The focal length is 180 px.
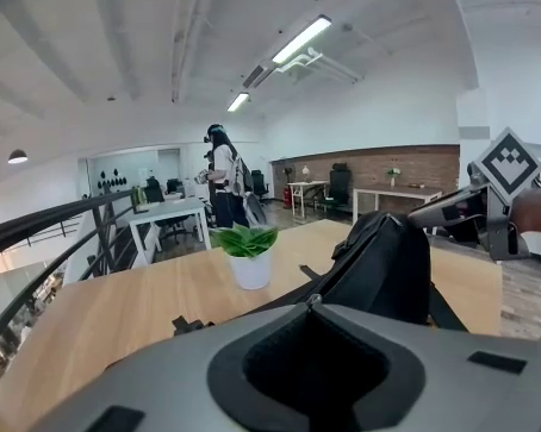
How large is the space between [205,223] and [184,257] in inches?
53.03

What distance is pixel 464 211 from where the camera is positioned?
141mm

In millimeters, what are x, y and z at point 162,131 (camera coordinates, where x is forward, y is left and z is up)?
(5009, 3386, 2553)

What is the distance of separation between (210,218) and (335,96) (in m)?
3.633

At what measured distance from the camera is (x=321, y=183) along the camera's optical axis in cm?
378.9

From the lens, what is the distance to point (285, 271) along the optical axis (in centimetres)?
48.1

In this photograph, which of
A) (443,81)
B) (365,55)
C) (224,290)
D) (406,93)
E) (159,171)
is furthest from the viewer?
(159,171)

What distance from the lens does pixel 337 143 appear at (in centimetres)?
347.1

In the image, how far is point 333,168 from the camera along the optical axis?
363.3cm

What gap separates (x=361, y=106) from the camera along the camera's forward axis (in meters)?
2.757

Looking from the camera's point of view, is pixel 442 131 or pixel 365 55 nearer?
pixel 442 131

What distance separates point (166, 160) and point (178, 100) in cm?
191.2

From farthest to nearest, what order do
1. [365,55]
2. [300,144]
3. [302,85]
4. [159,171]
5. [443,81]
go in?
[159,171] → [300,144] → [302,85] → [365,55] → [443,81]

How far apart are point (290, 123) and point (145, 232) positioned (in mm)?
4321

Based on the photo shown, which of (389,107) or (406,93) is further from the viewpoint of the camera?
(389,107)

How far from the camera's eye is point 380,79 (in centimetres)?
226.7

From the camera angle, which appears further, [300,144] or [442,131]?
[300,144]

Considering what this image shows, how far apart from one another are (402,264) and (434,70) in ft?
10.786

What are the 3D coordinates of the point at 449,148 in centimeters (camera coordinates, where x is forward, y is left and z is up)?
(167.7, -248.2, 100.3)

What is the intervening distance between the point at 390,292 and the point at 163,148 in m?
6.532

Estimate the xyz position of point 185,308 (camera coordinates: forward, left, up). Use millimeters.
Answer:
(368, 195, -204)

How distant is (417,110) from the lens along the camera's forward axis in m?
1.918

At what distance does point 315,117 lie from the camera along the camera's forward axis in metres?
3.844
